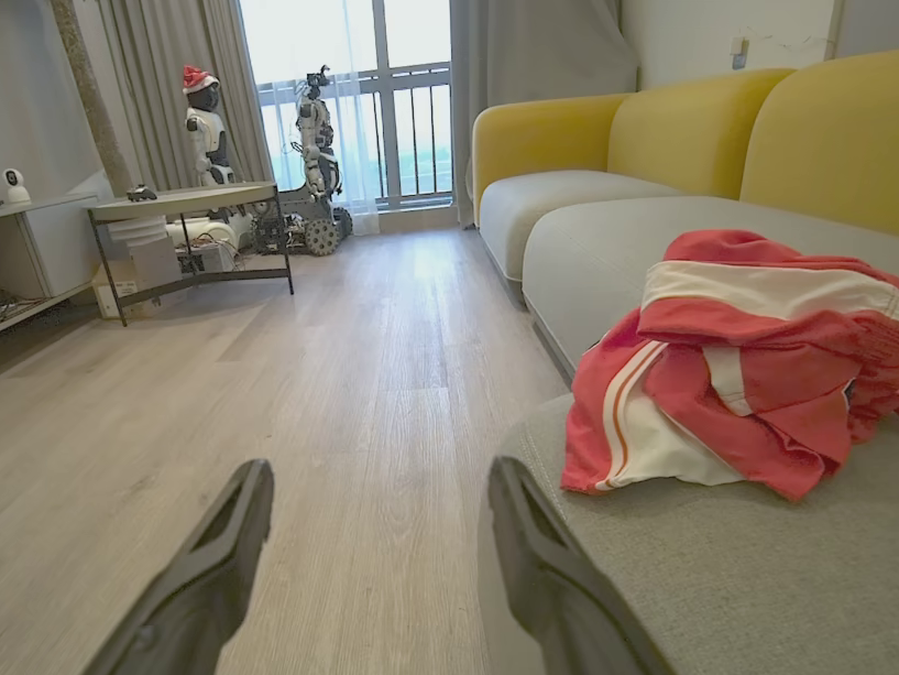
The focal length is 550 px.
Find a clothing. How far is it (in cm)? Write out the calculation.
Pixel: (746, 374)
Edge pixels: (747, 479), (755, 234)
Span in pixels = sqrt((755 - 747)^2 + (479 - 234)^2) = 245 px
Physical span: about 16.7 cm
Distance from the camera = focal length * physical span / span in pixels = 550 * 16.7 / 245 = 37.5 cm
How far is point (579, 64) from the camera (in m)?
3.111
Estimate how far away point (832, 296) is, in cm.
33.2
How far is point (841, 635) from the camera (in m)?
0.256
